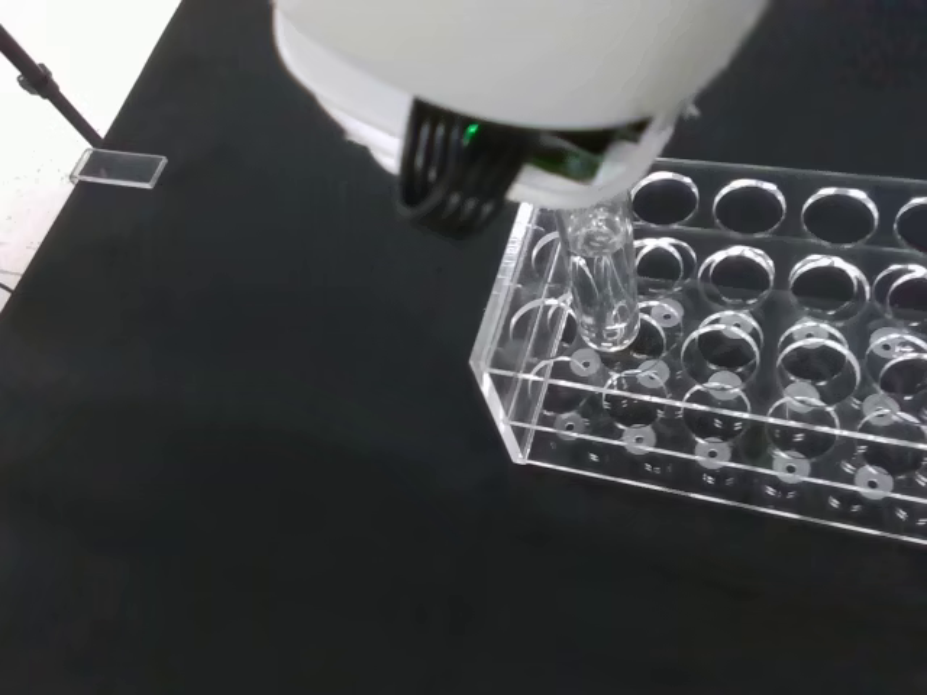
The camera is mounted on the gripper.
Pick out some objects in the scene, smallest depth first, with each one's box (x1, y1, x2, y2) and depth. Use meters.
1. clear glass slide: [471, 159, 927, 544], 0.291 m
2. clear glass slide: [70, 149, 167, 190], 0.416 m

